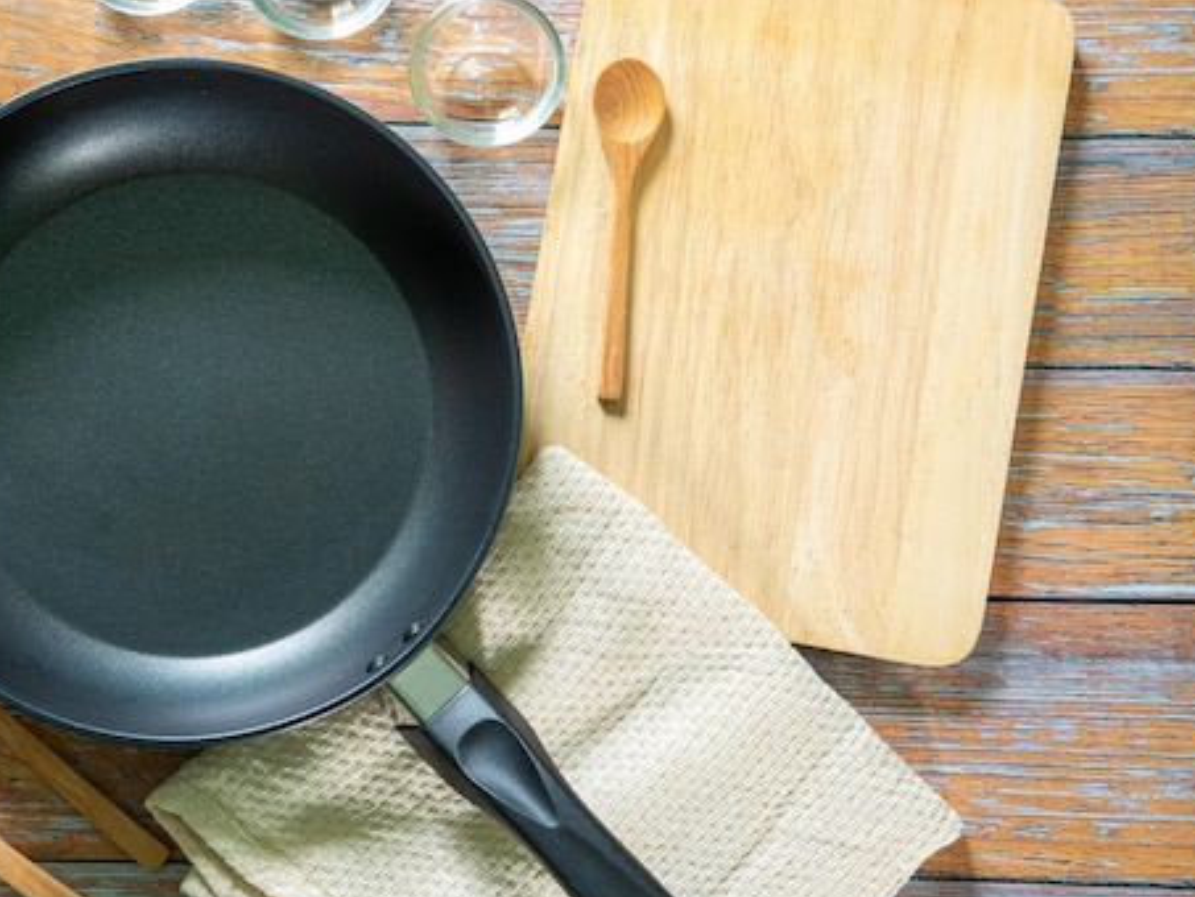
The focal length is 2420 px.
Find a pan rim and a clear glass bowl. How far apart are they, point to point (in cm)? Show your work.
Pan rim: at (394, 645), depth ≈ 99.6 cm
Clear glass bowl: at (486, 69), depth ≈ 101.3 cm
Offset across the image ≈ 24.3 cm
Depth offset = 101.3 - 99.6 = 1.7 cm
Total distance = √(offset across the image² + depth offset²) = √(24.3² + 1.7²) = 24.4 cm
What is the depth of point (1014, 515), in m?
1.025
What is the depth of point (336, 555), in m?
1.007
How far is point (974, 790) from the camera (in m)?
1.024
